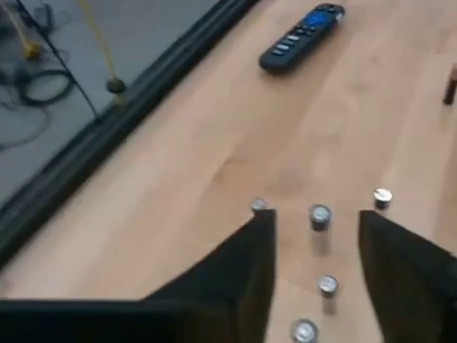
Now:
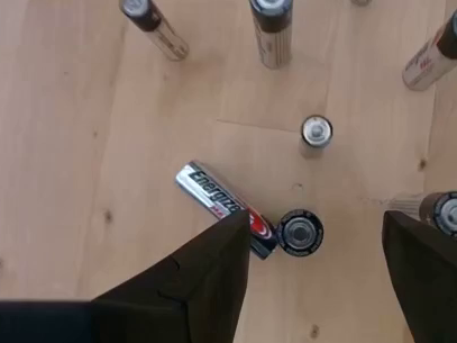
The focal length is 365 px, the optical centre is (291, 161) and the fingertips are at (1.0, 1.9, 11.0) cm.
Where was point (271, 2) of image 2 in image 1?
[320, 216]
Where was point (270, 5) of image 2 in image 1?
[319, 217]
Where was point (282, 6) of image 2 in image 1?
[325, 218]
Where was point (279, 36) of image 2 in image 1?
[322, 234]
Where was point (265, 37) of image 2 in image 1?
[315, 234]
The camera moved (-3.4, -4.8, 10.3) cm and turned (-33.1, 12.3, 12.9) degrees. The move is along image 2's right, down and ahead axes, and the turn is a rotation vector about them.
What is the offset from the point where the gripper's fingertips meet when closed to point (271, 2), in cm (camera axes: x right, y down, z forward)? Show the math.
Same point in image 1: (320, 216)
Lens distortion: small
Corrected for the turn = (320, 216) rotated by (33.1, -12.3, -12.9) degrees = (225, -4)
Shift in x = 225 - 271 = -46 px
Pixels from centre = 225 - 291 = -66 px
Depth = (focal length * move right - pixels from centre * move ahead) / shift = (365 * (-3.4) - (-66) * 10.3) / (-46) = (-1241 - (-679.8)) / (-46) = -561.2 / (-46) = 12.2 cm
Right of the camera = (x - centre x) * depth / focal length = (271 - 291) * 12.2 / 365 = -0.7 cm
Down from the camera = (y - centre y) * depth / focal length = (2 - 161) * 12.2 / 365 = -5.3 cm
Offset = (right, down, depth) - fingertips = (-0.7, -5.3, 12.2) - (1.0, 1.9, 11.0) = (-1.7, -7.2, 1.2) cm
If I closed now, would that point be between the fingertips? no
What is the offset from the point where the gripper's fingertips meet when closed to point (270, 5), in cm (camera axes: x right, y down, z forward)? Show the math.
Same point in image 1: (319, 217)
Lens distortion: small
Corrected for the turn = (319, 217) rotated by (33.1, -12.3, -12.9) degrees = (225, -3)
Shift in x = 225 - 270 = -45 px
Pixels from centre = 225 - 291 = -66 px
Depth = (focal length * move right - pixels from centre * move ahead) / shift = (365 * (-3.4) - (-66) * 10.3) / (-45) = (-1241 - (-679.8)) / (-45) = -561.2 / (-45) = 12.5 cm
Right of the camera = (x - centre x) * depth / focal length = (270 - 291) * 12.5 / 365 = -0.7 cm
Down from the camera = (y - centre y) * depth / focal length = (5 - 161) * 12.5 / 365 = -5.3 cm
Offset = (right, down, depth) - fingertips = (-0.7, -5.3, 12.5) - (1.0, 1.9, 11.0) = (-1.7, -7.2, 1.5) cm
If I closed now, would that point be between the fingertips? no
